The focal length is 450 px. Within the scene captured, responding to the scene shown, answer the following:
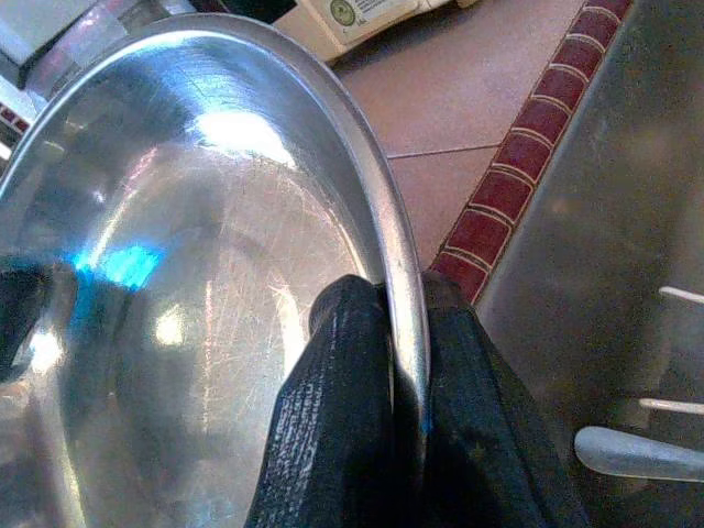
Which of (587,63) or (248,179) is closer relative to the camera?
(248,179)

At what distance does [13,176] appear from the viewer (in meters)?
0.151

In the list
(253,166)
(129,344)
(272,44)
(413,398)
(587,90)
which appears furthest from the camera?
(587,90)

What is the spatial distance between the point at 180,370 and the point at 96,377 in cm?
4.3

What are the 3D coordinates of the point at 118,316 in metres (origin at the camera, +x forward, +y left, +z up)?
(0.162, 0.087, -0.021)

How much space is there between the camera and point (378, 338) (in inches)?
2.65

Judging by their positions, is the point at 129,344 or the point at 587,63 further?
the point at 587,63

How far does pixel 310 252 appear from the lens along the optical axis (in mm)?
120

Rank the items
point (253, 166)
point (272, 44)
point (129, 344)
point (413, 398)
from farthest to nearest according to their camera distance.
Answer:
point (129, 344) → point (253, 166) → point (272, 44) → point (413, 398)

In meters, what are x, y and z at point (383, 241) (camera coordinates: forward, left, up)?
(0.073, -0.005, 0.003)

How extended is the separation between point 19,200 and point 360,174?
5.60 inches

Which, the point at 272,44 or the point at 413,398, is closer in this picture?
the point at 413,398

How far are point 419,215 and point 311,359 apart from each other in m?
0.106

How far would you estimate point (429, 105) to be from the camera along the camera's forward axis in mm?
224

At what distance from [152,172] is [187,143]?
0.81 inches

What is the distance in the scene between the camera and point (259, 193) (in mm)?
133

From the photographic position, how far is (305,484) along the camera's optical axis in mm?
54

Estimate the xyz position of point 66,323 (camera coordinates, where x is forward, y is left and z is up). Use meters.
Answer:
(0.165, 0.108, -0.025)

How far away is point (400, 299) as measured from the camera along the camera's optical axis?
69mm

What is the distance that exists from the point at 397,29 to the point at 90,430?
31.4cm

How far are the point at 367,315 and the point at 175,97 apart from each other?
0.353 ft

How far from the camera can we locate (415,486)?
0.064m

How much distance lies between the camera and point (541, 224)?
0.173 meters
